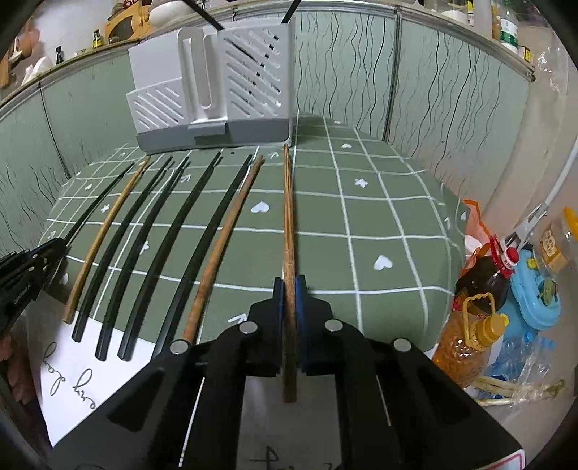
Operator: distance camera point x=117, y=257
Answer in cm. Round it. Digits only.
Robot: 15
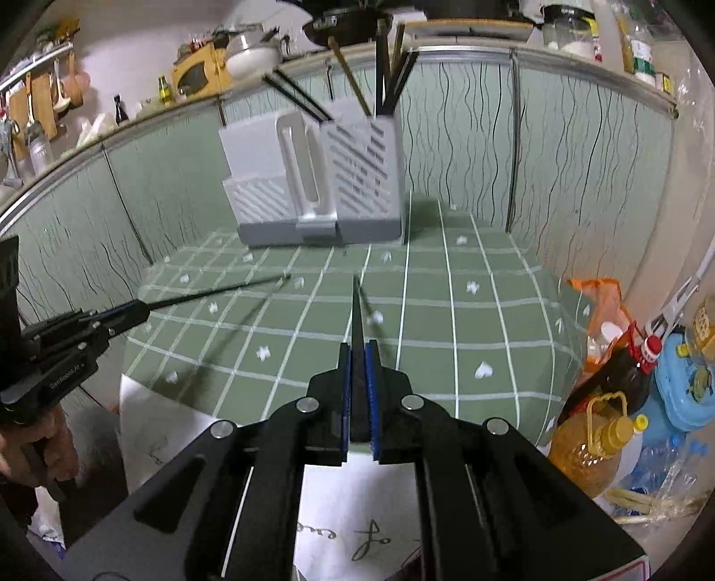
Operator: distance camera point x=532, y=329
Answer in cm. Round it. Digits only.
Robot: 21
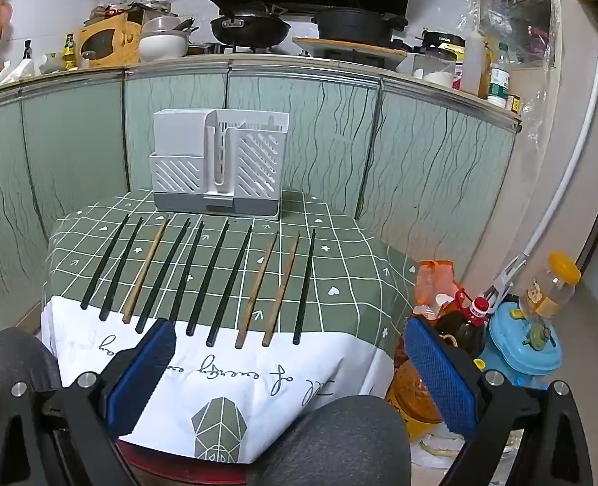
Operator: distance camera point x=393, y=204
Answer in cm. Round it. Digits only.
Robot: 81
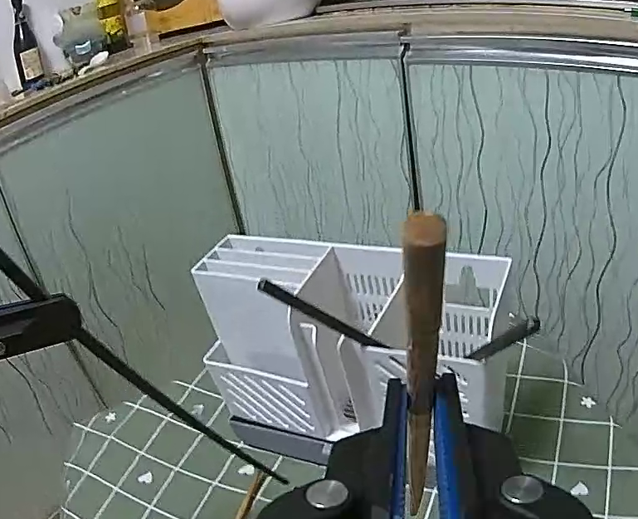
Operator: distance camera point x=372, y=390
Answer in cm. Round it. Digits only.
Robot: 35
